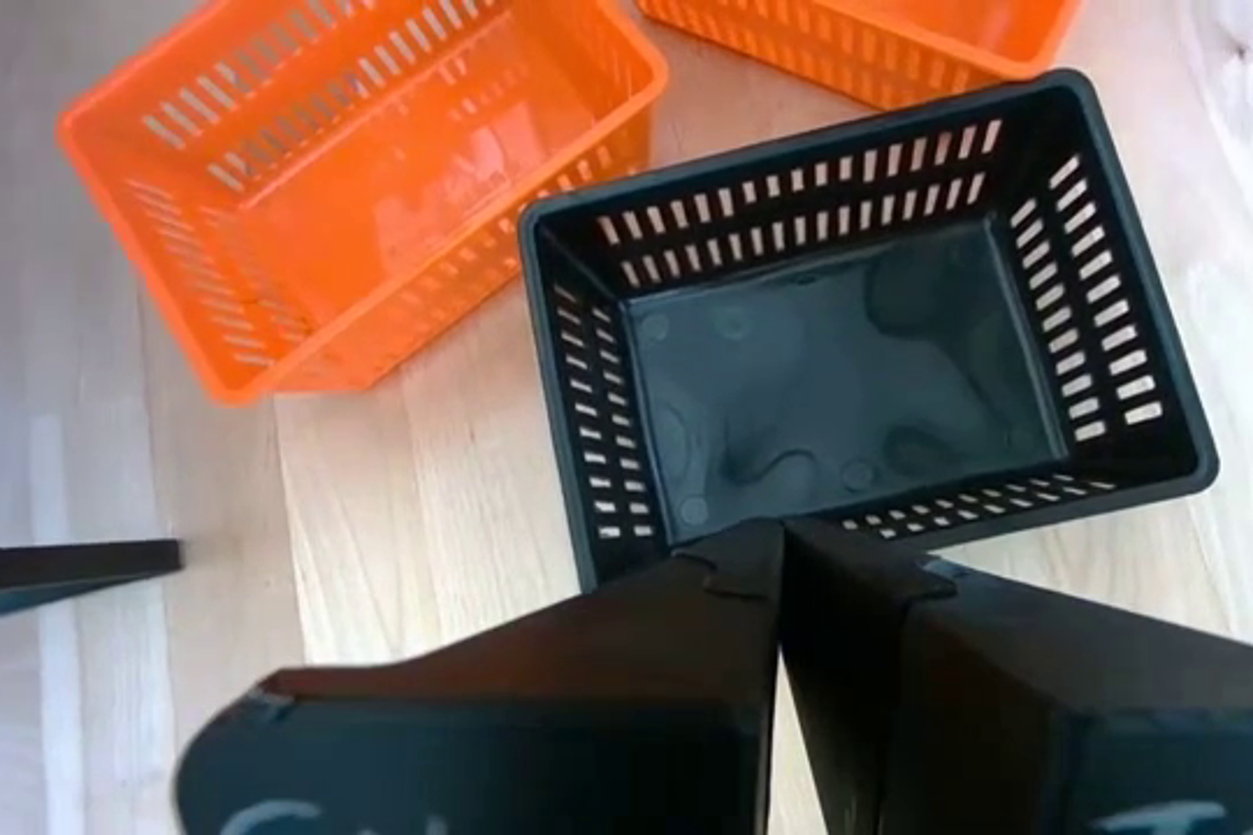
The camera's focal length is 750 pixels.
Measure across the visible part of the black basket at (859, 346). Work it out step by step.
True size ≈ 15.2 cm
Opposite edges: (551, 414), (1157, 275)
Size in pixels = sqrt((1157 - 551)^2 + (414 - 275)^2) = 622 px
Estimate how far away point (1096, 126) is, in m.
0.19
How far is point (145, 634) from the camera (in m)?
0.25
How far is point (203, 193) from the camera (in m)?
0.26
